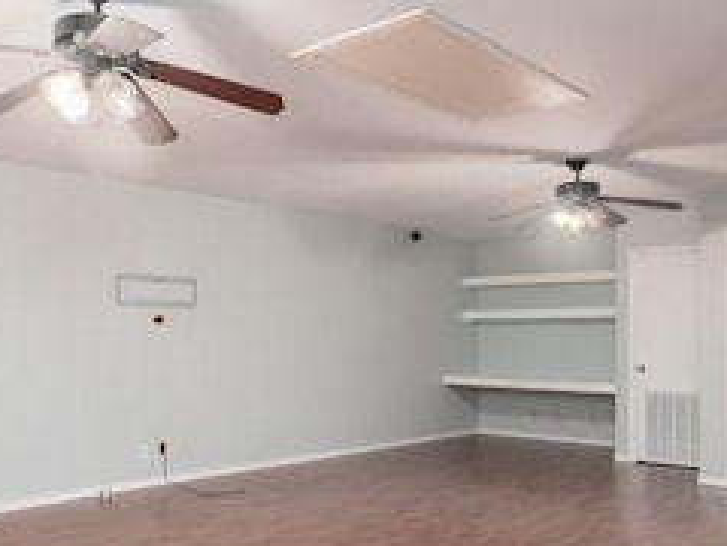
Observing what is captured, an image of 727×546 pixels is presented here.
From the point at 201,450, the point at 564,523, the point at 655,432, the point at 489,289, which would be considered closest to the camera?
the point at 564,523

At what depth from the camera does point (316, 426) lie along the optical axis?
317 inches

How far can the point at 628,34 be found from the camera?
3.40 meters

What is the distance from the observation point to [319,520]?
547 cm

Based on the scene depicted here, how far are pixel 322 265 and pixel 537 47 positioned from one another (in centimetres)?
493

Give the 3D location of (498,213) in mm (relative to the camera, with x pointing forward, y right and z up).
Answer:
(8033, 1241, 549)

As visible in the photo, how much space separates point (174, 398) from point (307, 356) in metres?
1.71

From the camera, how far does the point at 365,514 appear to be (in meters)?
5.69

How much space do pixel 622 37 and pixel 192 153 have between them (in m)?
2.97

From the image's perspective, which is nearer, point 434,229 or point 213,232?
point 213,232

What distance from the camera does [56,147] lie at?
202 inches

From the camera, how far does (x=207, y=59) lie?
355 cm

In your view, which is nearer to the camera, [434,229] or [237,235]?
[237,235]

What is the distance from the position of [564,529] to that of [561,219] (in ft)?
7.07

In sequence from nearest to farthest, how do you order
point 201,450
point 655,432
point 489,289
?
point 201,450
point 655,432
point 489,289

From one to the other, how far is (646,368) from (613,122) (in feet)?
13.8

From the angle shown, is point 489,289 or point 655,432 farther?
point 489,289

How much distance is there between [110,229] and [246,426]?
7.49ft

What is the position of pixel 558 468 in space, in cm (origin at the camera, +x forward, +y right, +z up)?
(777, 178, -187)

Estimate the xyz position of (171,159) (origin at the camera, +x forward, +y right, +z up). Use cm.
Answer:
(559, -140, 79)

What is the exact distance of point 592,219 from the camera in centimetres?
593

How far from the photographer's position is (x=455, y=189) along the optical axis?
6810mm

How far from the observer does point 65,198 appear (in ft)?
19.4
